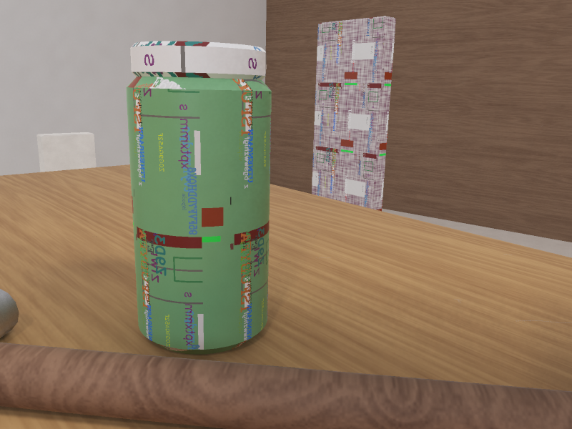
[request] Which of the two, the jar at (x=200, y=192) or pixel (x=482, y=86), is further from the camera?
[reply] Pixel (x=482, y=86)
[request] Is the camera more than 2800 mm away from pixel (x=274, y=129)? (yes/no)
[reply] Yes
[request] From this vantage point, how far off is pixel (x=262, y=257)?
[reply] 258 mm
